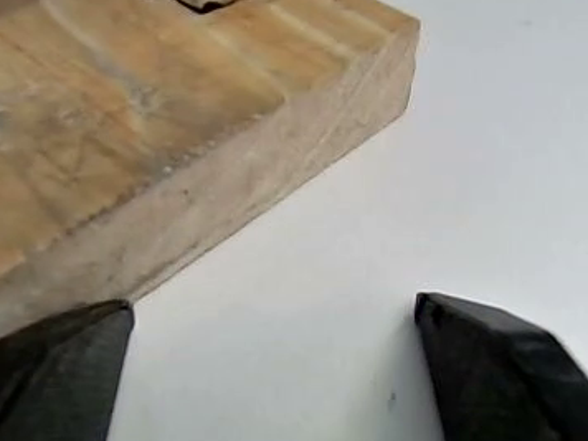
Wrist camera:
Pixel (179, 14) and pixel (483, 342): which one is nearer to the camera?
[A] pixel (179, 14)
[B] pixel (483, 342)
B
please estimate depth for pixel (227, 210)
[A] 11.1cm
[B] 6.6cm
A
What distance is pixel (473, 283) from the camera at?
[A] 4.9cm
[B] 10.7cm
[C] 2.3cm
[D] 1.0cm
B
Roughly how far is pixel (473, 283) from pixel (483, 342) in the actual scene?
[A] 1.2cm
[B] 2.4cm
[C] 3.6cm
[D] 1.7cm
C
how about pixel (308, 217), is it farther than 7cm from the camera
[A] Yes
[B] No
A
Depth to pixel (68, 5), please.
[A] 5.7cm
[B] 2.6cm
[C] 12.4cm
C
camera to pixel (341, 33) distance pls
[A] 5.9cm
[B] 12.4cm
B
